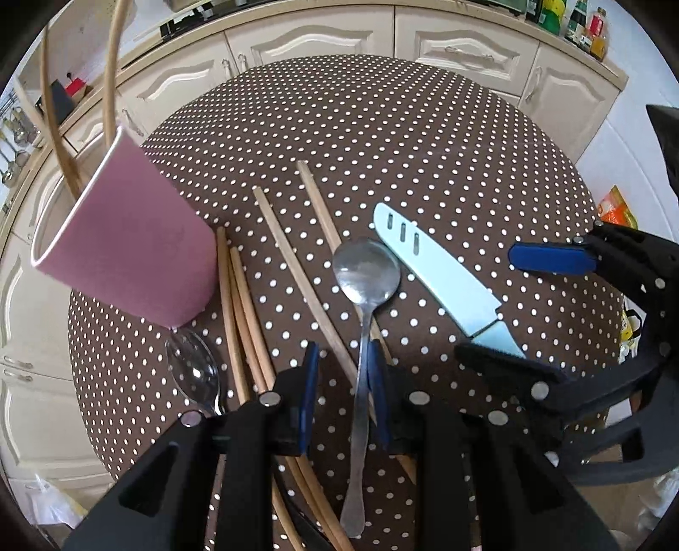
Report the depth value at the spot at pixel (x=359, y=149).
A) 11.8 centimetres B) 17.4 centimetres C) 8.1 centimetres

B)

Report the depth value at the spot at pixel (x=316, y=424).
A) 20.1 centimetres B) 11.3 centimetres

B)

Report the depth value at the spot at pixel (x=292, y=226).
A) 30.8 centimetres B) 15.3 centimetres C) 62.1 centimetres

B)

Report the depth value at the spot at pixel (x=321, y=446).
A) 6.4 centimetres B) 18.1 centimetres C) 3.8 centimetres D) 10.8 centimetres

D)

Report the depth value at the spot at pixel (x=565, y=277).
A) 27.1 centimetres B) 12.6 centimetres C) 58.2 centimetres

B)

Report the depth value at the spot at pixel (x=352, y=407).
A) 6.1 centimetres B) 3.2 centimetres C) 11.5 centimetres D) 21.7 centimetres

C)

